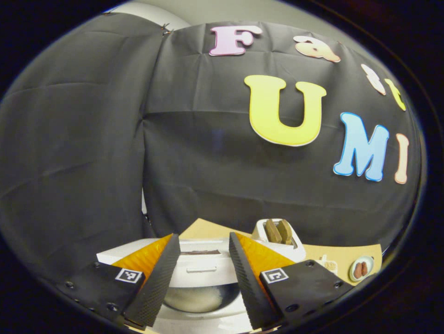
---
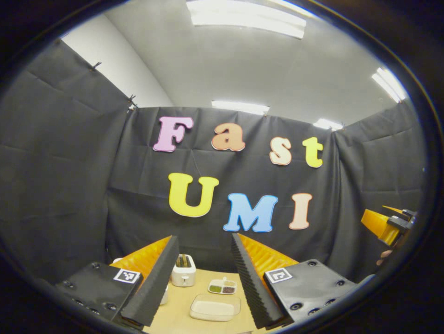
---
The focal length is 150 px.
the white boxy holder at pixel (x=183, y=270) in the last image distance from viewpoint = 0.630 metres
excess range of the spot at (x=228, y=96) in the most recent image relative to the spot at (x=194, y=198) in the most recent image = 1.879 metres
